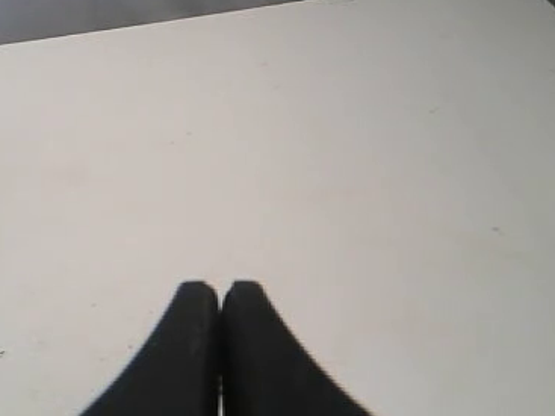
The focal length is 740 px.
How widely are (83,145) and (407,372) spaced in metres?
0.28

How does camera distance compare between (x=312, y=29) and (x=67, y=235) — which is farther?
(x=312, y=29)

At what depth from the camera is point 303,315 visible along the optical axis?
371mm

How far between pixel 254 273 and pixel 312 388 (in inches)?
12.30

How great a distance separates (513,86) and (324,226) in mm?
193

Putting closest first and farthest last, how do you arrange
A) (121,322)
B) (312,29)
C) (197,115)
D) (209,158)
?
(121,322)
(209,158)
(197,115)
(312,29)

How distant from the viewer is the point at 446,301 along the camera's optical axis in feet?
1.22

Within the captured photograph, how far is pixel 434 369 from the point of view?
0.34 meters

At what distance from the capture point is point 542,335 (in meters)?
0.35

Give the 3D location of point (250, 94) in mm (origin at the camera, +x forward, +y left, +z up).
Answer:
(552, 20, 85)

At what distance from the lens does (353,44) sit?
599mm

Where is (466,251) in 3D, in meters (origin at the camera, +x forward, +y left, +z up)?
(0.398, -0.097, -0.022)

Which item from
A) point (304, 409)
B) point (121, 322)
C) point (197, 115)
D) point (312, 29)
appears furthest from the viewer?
point (312, 29)

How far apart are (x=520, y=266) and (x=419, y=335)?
0.226 ft

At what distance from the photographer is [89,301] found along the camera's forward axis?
38.9cm

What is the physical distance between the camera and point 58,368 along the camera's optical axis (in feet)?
1.16

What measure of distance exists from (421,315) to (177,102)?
268 mm

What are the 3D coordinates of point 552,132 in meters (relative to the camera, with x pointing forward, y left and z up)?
(0.477, -0.168, 0.047)

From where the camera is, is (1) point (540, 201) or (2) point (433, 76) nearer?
(1) point (540, 201)

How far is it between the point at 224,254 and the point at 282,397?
1.083 ft

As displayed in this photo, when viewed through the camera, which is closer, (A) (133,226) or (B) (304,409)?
(B) (304,409)

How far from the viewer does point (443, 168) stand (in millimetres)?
457

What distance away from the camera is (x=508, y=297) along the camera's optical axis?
371 millimetres
